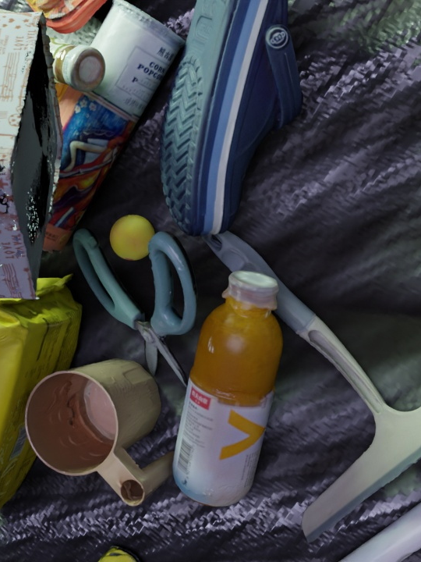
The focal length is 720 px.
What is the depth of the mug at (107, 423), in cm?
60.6
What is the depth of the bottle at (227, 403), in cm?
56.6
